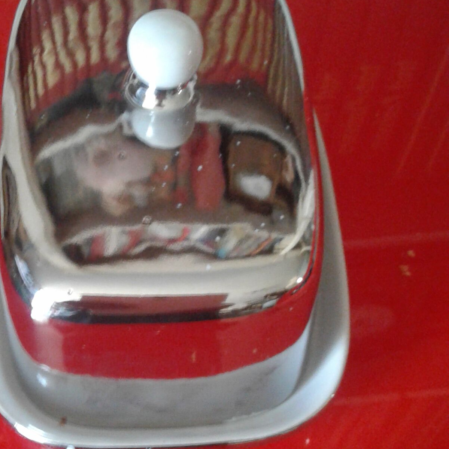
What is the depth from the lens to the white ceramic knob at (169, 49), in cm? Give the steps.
Edge pixels: (164, 8), (164, 89)
True size parallel to the image plane ≈ 2.2 cm
Apparent size = 89 - 8 = 81 px
Focal length ≈ 800 px
Distance from the camera = focal length * true size / apparent size = 800 * 2.2 / 81 = 21.7 cm
